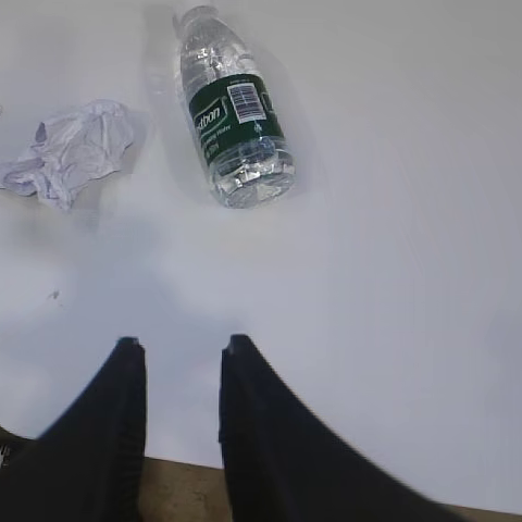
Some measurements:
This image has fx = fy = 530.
[request] Would a rightward sideways sweep of the gripper, in the camera's view, be the direction that could clip the bottle seen at x=240, y=138?
[reply] yes
[request] If the gripper moved sideways into the bottle seen at x=240, y=138, which side of the gripper, right or left, would trail behind the contact, as the camera sees it?
[reply] left
